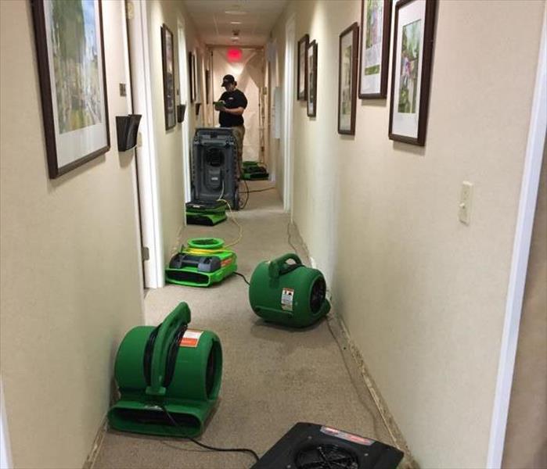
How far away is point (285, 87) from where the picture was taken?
21.1 feet

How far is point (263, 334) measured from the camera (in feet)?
10.4

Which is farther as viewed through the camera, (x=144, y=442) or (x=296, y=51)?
(x=296, y=51)

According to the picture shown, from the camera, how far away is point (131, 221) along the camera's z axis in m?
2.73

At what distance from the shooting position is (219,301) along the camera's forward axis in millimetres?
3668

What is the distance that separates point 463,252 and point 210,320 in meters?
2.14

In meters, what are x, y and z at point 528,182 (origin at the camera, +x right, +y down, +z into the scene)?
(0.55, -0.11, 1.11)

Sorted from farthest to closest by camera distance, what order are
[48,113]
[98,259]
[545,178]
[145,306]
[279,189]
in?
[279,189] > [145,306] > [98,259] > [48,113] > [545,178]

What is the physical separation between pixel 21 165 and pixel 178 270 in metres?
2.66

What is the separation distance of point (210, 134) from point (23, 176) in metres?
5.18

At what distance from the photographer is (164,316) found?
3.39 metres

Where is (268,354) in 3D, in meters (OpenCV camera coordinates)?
(-0.03, 0.67, 2.91)

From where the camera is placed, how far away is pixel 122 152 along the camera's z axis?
249cm

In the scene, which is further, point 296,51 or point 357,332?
point 296,51

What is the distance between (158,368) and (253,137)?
9.22 m

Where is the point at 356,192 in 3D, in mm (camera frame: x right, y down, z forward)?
(449, -227, 2809)

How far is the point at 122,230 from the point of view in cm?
251

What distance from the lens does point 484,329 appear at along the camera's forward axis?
1.34 metres

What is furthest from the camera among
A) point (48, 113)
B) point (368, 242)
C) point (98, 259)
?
point (368, 242)

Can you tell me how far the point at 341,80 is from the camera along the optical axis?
10.3ft

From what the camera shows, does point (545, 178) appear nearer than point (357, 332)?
Yes

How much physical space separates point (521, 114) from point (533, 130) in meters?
0.08

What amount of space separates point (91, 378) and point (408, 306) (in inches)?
49.1
